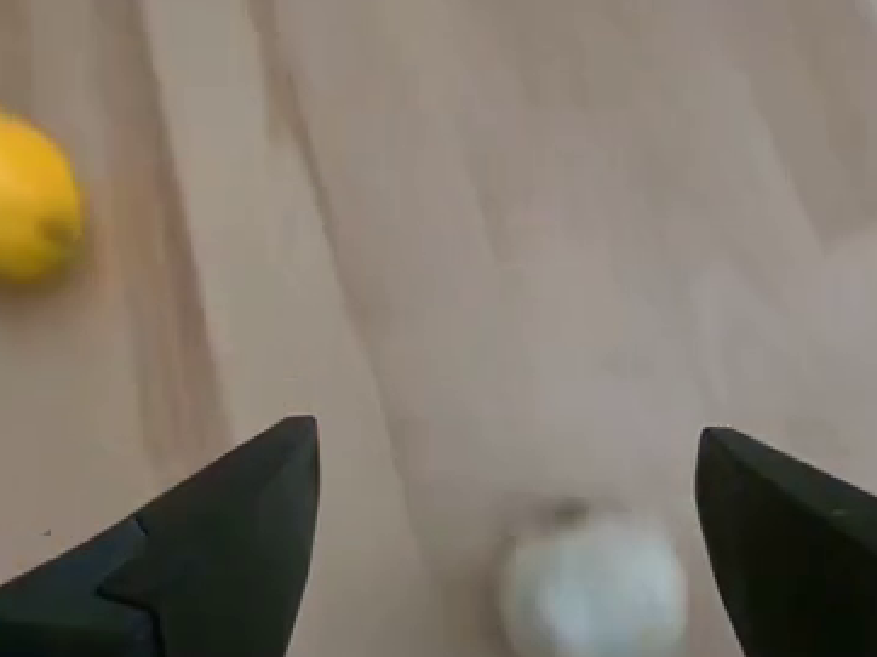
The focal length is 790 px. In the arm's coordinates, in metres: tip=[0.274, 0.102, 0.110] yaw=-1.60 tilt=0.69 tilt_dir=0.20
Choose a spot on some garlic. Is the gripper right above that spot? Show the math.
Garlic: at (597, 600)
Where the gripper would land: (565, 511)
Gap right in the picture ≈ 0.008 m
Gap up in the picture ≈ -0.023 m
Picture right, in the arm's axes = (cos(yaw), sin(yaw)) = (cos(-1.60), sin(-1.60)) = (-0.029, -1.000)
Picture up, in the arm's axes = (-sin(yaw), cos(yaw)) = (1.000, -0.029)
Move = gap right * picture right + gap up * picture up = 0.008 * (-0.029, -1.000) + (-0.023) * (1.000, -0.029) = (-0.023, -0.007) m
New position = tip + move = (0.274, 0.102) + (-0.023, -0.007) = (0.251, 0.095) m
Distance to move = sqrt((-0.023)^2 + (-0.007)^2) = 0.024 m
Lined up (within 0.02 m)? 0.024 >= 0.02, so no
